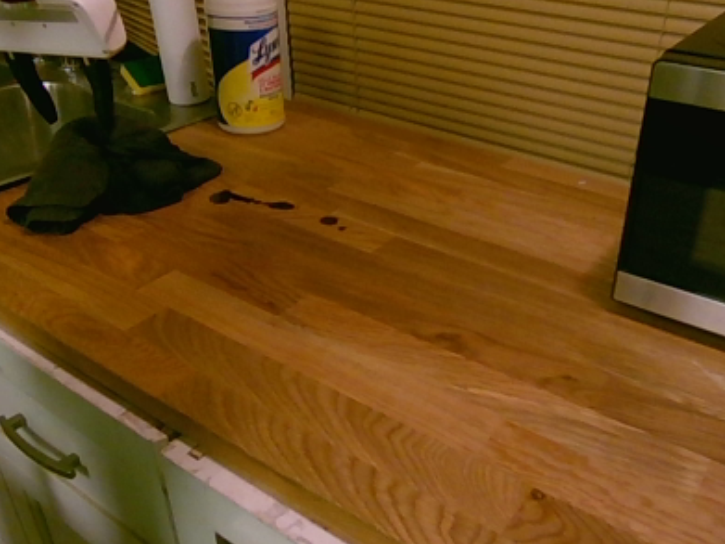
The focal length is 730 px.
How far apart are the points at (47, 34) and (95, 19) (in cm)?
7.7
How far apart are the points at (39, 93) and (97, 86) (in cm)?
9.9
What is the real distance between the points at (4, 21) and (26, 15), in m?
0.03
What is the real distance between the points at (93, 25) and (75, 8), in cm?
2.4
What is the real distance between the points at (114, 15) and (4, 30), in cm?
13.9
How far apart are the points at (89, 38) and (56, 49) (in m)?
0.06
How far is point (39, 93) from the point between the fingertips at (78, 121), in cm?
5.4
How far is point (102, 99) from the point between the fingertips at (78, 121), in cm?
6.5
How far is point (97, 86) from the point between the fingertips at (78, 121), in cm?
7.9
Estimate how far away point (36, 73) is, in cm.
88.0
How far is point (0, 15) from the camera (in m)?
0.82
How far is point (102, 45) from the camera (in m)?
0.79
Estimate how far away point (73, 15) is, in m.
0.79
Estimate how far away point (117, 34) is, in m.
0.80
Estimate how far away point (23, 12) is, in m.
0.81
